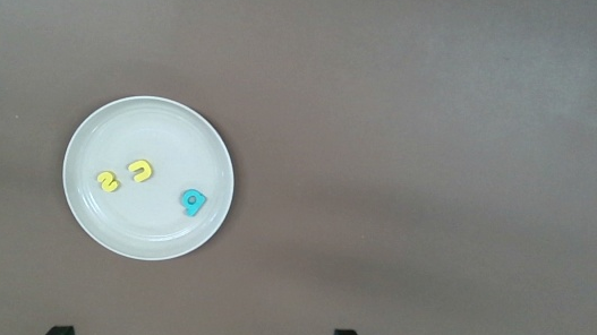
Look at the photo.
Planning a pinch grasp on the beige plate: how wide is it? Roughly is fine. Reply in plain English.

I'd say 8 inches.

